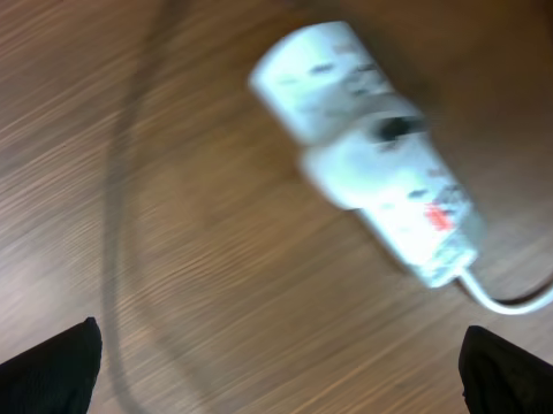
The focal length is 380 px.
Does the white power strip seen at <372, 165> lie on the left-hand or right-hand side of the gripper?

right

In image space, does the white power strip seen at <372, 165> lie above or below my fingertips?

above

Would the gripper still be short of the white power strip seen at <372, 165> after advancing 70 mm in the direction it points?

yes

